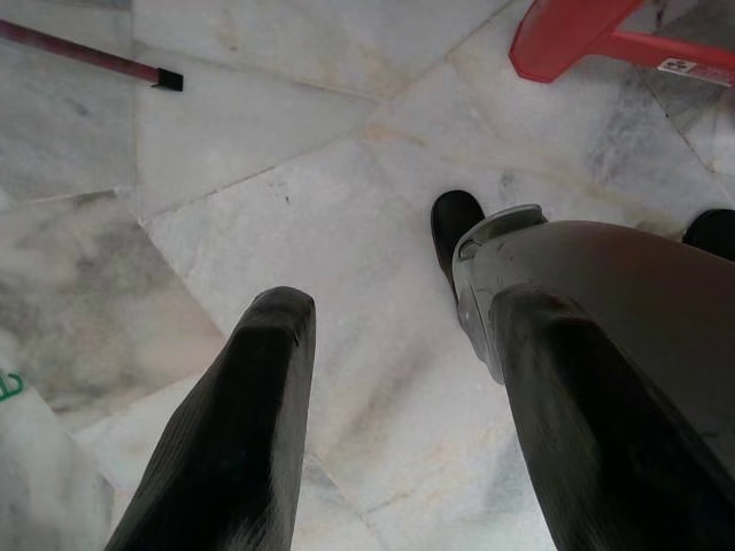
Question: Estimate, in the real 3D scene, the distance from the point at (66, 64) to the point at (361, 459).
A) 39.0 inches
B) 18.2 inches
C) 26.6 inches
Answer: C)

Question: So is the point at (478, 62) further from the camera than 40 inches, would you say?
A) No
B) Yes
Answer: A)

Question: I'd like the distance from the camera to the point at (488, 165).
A) 23.6 inches
B) 38.1 inches
C) 14.6 inches
D) 61.7 inches
Answer: A)

Question: Quick one: depth of the point at (66, 64)?
A) 13.2 inches
B) 7.1 inches
C) 45.7 inches
D) 24.5 inches
Answer: D)

Question: From this vantage point, how far off is the point at (345, 344)?
A) 16.6 inches
B) 25.5 inches
C) 60.4 inches
D) 39.3 inches
Answer: B)

